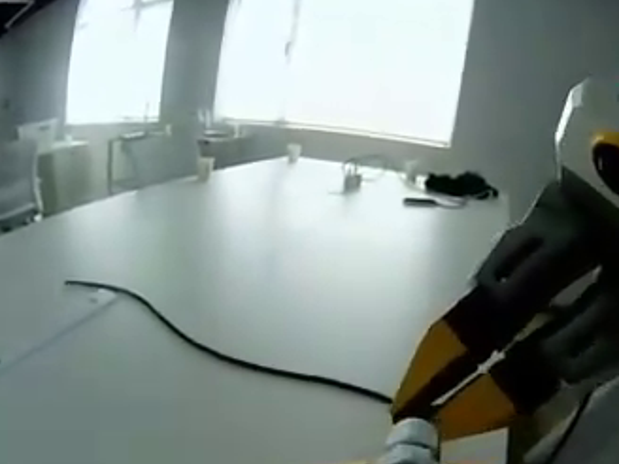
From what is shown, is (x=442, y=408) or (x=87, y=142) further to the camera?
(x=87, y=142)

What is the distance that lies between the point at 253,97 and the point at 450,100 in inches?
60.28

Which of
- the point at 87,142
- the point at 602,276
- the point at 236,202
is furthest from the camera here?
the point at 87,142

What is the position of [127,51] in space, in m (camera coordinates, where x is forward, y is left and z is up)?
(3.665, 2.038, 1.934)

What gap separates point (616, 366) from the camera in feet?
0.37

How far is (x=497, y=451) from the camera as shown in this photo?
310 millimetres

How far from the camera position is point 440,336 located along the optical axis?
0.526 feet

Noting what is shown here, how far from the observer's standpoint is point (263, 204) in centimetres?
118.2

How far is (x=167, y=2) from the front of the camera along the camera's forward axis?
3294 mm

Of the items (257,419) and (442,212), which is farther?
(442,212)

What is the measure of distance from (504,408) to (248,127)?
123.79 inches

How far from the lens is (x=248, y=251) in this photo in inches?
31.60

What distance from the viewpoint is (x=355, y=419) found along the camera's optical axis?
36.7 centimetres

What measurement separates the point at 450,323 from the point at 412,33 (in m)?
2.63

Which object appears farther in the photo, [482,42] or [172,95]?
[172,95]

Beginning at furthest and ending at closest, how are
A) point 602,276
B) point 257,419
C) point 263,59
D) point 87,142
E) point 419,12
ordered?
point 87,142 → point 263,59 → point 419,12 → point 257,419 → point 602,276

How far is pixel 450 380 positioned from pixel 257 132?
3.05 metres

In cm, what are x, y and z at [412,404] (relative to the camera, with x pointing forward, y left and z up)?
(15.7, -4.2, -7.4)

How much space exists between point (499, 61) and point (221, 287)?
217.8cm

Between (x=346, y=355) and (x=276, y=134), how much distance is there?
8.705 ft

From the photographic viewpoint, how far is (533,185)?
6.896ft

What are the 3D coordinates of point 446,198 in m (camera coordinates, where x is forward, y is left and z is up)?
(1.465, -0.517, 0.134)

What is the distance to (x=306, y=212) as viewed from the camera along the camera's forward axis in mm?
1124
